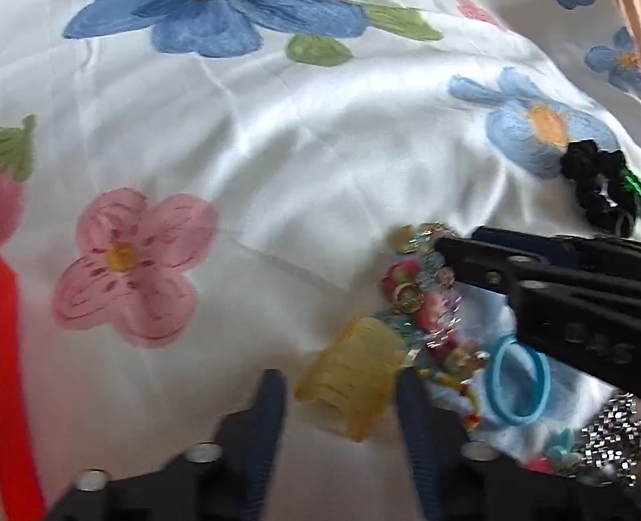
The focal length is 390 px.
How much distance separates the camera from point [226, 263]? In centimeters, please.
Around 15.9 cm
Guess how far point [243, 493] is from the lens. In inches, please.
Around 2.7 in
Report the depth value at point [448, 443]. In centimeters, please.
Around 7.8 cm
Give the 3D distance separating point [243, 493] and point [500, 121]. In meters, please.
Around 0.263 m
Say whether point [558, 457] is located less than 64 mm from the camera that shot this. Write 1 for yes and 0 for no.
0
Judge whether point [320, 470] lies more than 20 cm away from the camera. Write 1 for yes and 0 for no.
0
